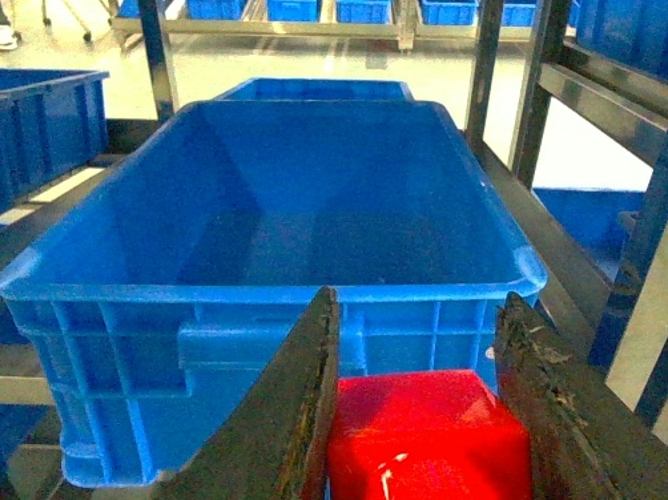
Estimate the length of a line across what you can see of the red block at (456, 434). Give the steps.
True size ≈ 2.6 cm
Endpoints: (330, 434), (527, 434)
Size in the image = 527 - 330 = 197 px
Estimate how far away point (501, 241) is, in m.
0.371
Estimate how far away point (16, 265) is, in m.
0.322
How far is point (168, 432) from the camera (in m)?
0.348
